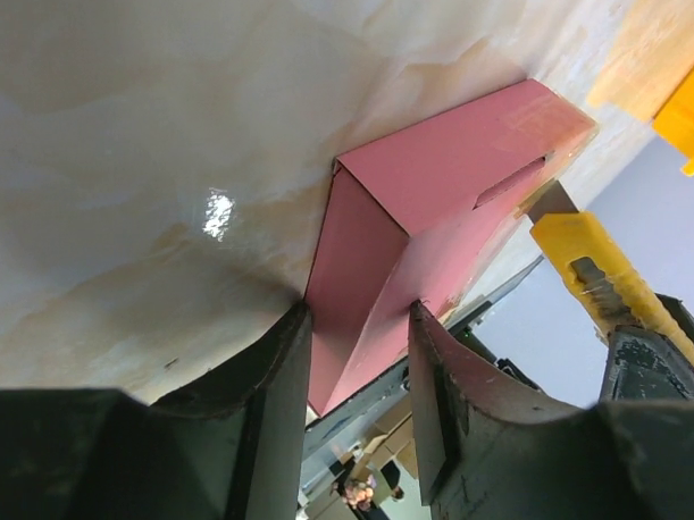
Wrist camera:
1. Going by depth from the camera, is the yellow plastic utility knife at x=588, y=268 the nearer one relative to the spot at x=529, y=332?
Yes
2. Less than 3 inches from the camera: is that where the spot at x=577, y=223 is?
No
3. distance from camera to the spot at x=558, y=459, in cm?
It's 4.2 centimeters away.
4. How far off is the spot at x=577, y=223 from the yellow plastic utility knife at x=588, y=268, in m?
roughly 0.016 meters
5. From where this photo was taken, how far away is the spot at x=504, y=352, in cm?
Looks like 92.5 centimeters.
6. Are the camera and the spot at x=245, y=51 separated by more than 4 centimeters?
Yes
